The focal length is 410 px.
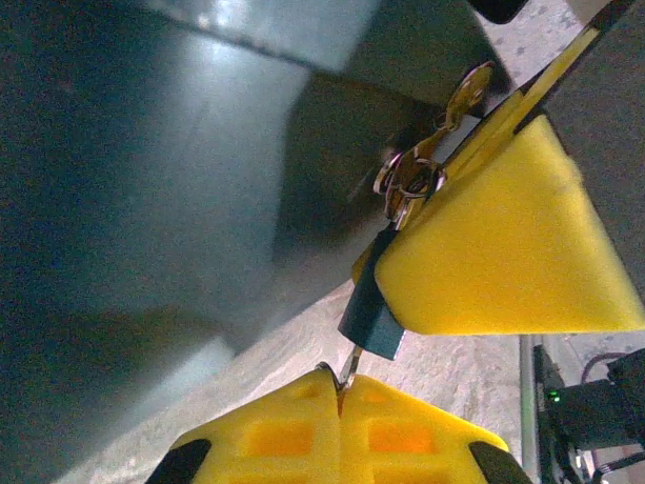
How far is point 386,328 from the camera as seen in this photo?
85 millimetres

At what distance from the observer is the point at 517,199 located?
0.062 m

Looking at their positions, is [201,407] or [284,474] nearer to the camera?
[284,474]

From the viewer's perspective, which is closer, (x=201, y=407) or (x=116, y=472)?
(x=116, y=472)

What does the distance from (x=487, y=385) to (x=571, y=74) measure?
33.3cm

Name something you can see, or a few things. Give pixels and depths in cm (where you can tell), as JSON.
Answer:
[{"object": "brassy key ring", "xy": [412, 179]}, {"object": "small grey-blue padlock", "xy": [368, 316], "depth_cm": 8.4}]

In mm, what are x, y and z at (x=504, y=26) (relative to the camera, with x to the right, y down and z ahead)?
(263, -311, 586)

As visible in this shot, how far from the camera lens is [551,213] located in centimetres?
5.9

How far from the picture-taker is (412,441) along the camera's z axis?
2.82 inches

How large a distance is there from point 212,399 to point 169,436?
0.063 ft

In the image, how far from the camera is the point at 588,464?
0.406 meters

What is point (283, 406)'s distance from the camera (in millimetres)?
75

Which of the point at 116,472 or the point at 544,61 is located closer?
the point at 116,472

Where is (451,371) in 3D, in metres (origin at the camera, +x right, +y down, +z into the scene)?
(0.095, 0.095, 0.298)

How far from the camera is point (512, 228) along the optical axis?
63 millimetres

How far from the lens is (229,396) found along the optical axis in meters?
0.148
